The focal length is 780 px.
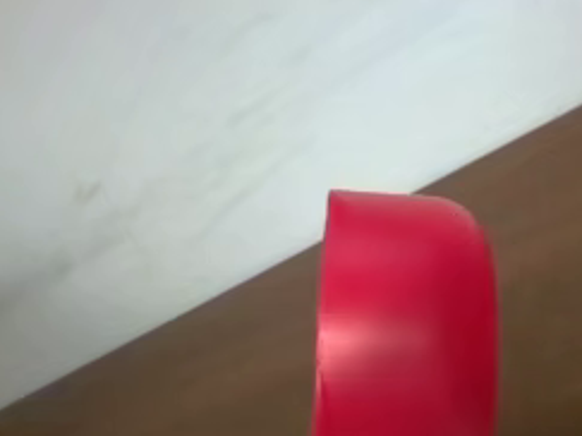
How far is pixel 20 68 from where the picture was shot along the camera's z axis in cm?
66.4

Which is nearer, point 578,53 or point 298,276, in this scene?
point 578,53

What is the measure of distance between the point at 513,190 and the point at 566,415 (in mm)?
208

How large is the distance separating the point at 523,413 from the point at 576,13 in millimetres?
280

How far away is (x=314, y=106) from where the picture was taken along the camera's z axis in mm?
636

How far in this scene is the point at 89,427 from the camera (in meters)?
0.845

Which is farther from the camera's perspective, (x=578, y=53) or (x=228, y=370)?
(x=228, y=370)

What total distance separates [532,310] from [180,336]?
0.437m

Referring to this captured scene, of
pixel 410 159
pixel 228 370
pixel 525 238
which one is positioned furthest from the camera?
pixel 228 370

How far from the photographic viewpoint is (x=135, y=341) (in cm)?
90.3

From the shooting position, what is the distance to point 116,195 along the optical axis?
74.9 cm

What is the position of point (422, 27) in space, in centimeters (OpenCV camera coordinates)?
(9.6, -13.6, 57.2)

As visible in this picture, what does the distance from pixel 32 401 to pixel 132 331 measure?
0.228 m

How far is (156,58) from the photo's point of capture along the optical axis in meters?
0.633

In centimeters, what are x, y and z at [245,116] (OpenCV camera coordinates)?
(-3.7, -8.3, 65.7)

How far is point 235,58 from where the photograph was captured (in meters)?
0.619

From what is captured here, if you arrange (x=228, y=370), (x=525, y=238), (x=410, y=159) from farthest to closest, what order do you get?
1. (x=228, y=370)
2. (x=410, y=159)
3. (x=525, y=238)

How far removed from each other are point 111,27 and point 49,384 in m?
0.563

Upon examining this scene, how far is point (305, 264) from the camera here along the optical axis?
2.403ft

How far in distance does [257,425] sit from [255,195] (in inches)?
8.29

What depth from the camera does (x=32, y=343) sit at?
959mm

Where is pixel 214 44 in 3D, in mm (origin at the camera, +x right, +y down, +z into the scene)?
(-58, -132, 614)
